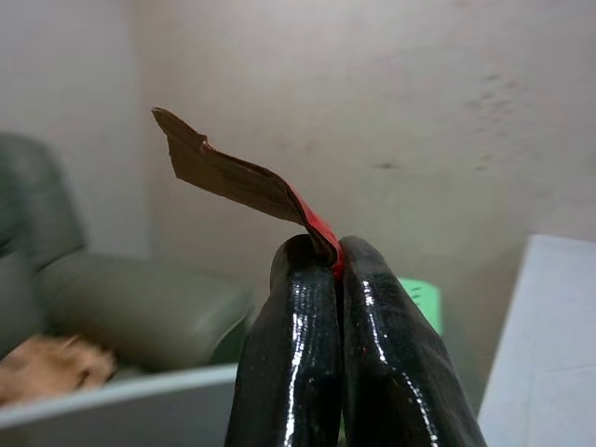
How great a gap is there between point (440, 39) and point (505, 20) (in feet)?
0.44

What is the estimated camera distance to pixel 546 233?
2.717 ft

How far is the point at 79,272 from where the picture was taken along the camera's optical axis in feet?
2.97

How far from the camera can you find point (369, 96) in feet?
3.02

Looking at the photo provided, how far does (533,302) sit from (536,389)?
0.625ft

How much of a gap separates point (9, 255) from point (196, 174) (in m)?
1.02

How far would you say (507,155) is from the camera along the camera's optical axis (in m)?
0.83

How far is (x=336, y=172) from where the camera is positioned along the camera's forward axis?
1.00 meters

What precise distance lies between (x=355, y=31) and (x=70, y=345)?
96.1 centimetres

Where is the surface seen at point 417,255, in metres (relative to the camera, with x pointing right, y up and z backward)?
(0.285, -0.076, -0.931)

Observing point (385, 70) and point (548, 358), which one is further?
point (385, 70)

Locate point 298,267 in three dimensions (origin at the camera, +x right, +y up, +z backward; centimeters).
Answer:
(-0.1, -0.9, -7.5)

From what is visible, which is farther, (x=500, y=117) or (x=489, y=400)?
(x=500, y=117)

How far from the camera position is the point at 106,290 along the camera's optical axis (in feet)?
2.79

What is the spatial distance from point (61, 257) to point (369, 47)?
93.1cm

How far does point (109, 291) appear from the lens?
847 mm

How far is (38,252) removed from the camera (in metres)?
0.93

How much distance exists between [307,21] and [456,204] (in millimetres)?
592

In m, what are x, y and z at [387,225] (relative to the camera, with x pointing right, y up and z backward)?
(0.217, -0.003, -0.956)

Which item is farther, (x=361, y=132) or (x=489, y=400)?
(x=361, y=132)

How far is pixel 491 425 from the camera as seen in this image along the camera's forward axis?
24.2cm

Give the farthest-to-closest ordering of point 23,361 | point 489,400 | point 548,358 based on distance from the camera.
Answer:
point 23,361
point 548,358
point 489,400

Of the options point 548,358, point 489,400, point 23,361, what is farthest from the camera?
point 23,361
